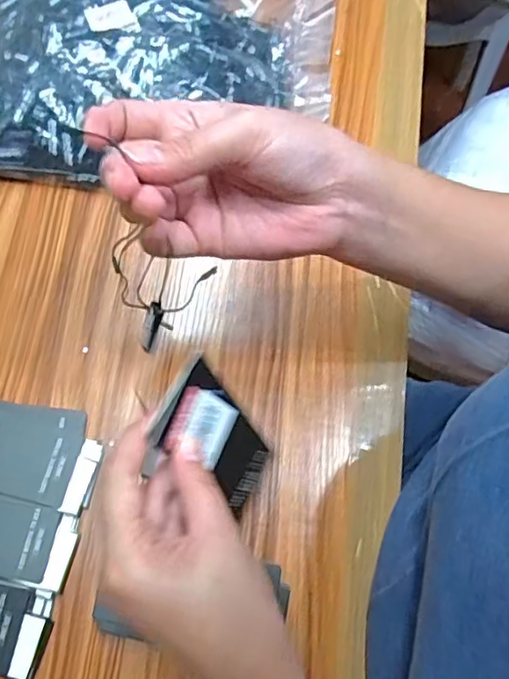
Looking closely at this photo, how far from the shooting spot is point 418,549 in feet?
1.043

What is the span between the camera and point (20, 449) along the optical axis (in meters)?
0.352

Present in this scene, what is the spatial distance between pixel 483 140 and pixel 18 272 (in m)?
0.862

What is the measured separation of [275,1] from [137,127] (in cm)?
27.9

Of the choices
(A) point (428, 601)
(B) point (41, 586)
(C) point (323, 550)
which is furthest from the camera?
(C) point (323, 550)

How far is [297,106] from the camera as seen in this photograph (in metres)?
0.469

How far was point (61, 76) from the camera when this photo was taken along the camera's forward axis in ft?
1.345

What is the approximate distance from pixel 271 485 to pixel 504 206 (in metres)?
0.214

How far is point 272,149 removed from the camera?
244 mm

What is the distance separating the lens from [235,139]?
240 millimetres

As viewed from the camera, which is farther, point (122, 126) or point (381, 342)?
point (381, 342)

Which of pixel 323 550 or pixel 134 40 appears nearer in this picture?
pixel 323 550

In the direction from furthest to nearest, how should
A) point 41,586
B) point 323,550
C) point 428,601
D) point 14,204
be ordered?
point 14,204 > point 323,550 > point 41,586 > point 428,601

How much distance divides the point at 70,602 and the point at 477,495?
240mm

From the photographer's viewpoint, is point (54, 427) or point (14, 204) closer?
point (54, 427)

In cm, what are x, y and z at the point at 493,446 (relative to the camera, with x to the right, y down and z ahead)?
(10.1, 4.6, 24.8)

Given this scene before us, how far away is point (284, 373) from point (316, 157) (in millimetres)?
175

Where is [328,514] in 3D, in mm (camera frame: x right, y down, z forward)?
(47, 115, 368)

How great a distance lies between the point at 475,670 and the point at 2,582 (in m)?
0.257

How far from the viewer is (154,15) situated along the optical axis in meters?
0.428

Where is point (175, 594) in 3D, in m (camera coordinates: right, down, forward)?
(-0.031, 0.101, 0.216)

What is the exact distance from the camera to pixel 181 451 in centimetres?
26.2

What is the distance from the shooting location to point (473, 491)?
0.814 feet
